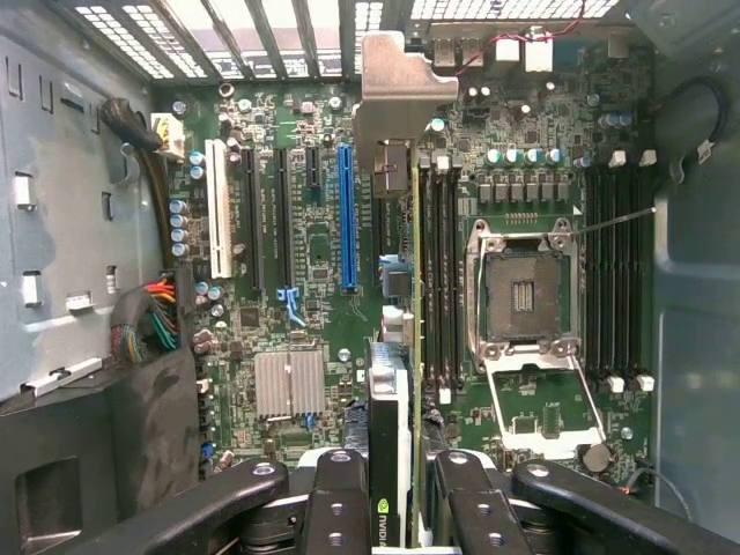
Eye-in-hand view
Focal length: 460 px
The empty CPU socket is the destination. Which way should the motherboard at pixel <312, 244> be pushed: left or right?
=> Right.
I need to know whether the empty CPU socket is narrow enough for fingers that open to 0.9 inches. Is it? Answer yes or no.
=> No.
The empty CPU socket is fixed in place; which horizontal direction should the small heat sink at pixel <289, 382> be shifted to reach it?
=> Right.
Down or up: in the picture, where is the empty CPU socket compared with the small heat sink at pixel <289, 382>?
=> Up.
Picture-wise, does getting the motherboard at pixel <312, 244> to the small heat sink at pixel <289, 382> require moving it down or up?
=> Down.
